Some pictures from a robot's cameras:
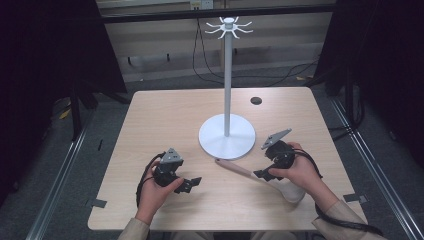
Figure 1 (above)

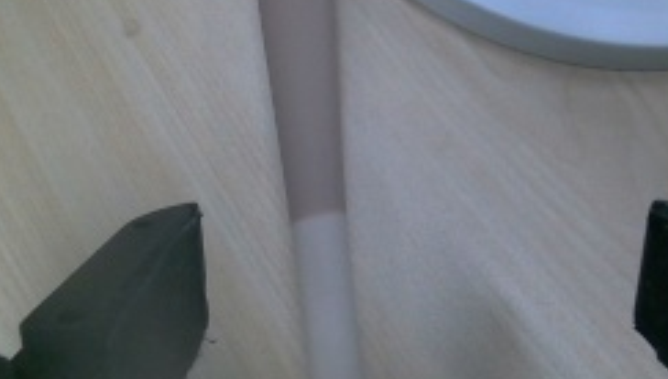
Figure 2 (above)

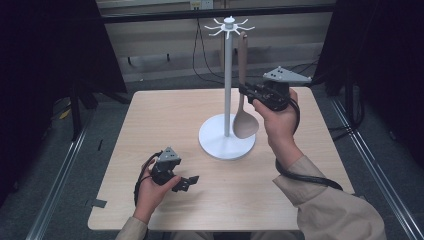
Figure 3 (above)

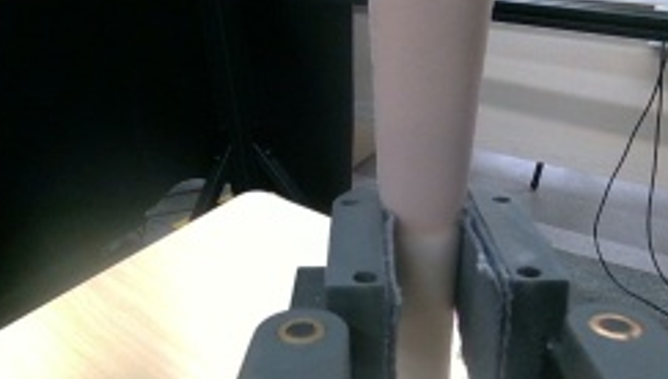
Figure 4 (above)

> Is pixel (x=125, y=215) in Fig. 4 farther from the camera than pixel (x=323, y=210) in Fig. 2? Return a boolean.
True
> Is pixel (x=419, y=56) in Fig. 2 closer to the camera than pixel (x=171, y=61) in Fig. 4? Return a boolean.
True
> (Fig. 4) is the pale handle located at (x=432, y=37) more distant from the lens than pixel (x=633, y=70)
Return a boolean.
False
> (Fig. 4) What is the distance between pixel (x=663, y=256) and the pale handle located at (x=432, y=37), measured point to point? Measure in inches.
Around 69.6 in.
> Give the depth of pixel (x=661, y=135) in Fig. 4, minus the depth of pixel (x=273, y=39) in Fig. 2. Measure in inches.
47.0 in.
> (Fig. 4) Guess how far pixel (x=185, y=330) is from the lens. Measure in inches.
Around 20.1 in.
